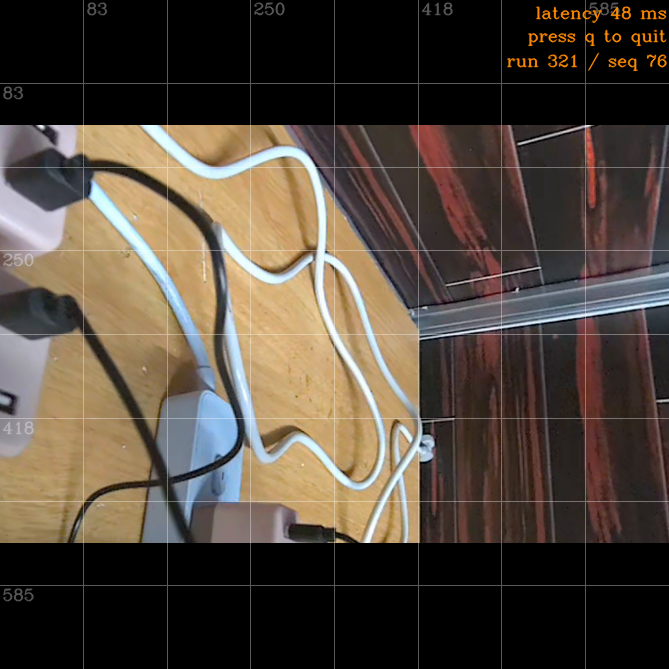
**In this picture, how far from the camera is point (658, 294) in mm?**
722

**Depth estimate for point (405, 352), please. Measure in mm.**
734

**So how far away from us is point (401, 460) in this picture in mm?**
629

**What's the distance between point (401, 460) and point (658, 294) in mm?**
347

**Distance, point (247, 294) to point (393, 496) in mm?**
317

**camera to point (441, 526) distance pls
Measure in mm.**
722

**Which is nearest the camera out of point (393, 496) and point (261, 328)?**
point (261, 328)

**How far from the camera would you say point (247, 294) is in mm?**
384

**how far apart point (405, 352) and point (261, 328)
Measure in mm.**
366

